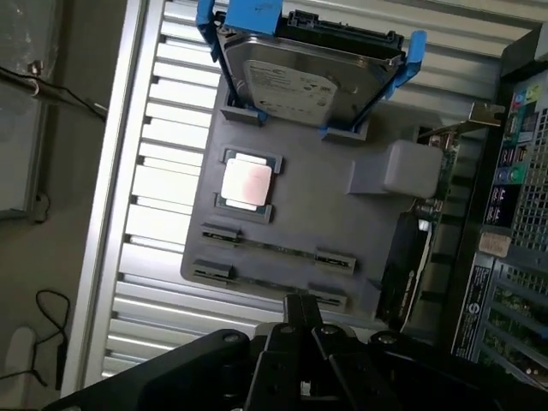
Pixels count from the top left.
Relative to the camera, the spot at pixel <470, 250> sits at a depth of 314 mm.
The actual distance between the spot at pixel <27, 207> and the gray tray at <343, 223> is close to 1165 mm.
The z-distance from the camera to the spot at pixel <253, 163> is 310 mm.
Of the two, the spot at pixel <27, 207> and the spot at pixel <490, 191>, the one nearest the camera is the spot at pixel <490, 191>.
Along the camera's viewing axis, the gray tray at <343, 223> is 324 mm out.
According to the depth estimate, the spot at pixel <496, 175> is 305 mm from the camera.
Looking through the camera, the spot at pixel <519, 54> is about 285 mm away.
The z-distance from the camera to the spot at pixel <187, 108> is 332 mm.
